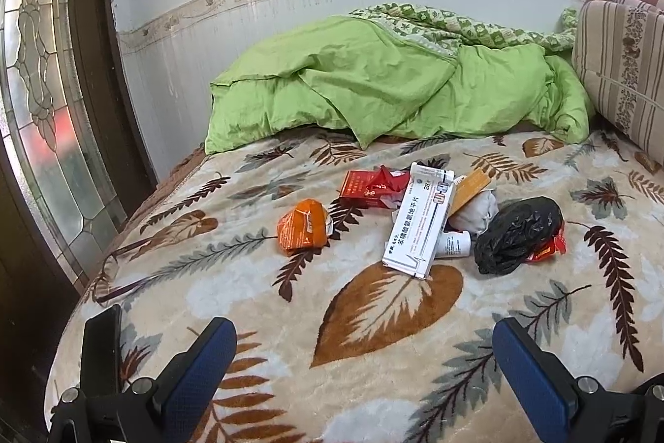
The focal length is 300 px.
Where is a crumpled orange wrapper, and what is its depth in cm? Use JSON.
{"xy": [301, 225], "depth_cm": 36.7}
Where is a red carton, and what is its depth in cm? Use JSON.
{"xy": [366, 189], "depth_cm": 42.8}
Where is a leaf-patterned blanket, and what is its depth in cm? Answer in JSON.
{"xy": [396, 347], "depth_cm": 25.0}
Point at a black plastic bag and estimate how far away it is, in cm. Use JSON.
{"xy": [519, 239], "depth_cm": 28.5}
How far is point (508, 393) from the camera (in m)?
0.200
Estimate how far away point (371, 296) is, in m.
0.305
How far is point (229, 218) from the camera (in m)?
0.475
